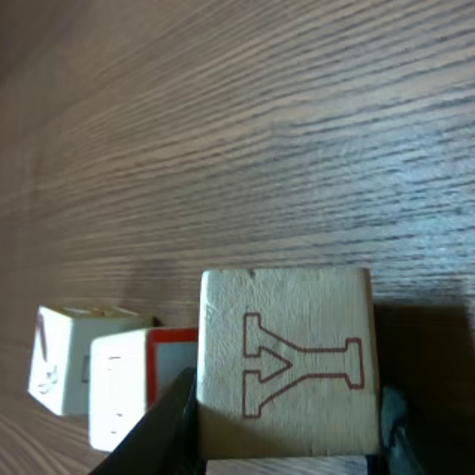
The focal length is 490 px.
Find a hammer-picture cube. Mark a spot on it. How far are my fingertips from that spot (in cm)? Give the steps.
Where the fingertips would meet: pixel (291, 391), depth ≈ 9.5 cm
Hammer-picture cube: pixel (289, 386), depth ≈ 8.0 cm
Ahead = object depth - fingertip depth = 8.0 - 9.5 = -1.5 cm
Right of the fingertips ≈ 0.0 cm
Down from the fingertips ≈ -0.6 cm
Straight-line distance = √(ahead² + right² + down²) = √((-1.5)² + 0.0² + (-0.6)²) = 1.6 cm
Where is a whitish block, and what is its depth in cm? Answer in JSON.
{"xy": [69, 326], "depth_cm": 15.0}
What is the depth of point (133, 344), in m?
0.12
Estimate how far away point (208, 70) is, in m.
0.17
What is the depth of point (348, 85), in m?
0.12
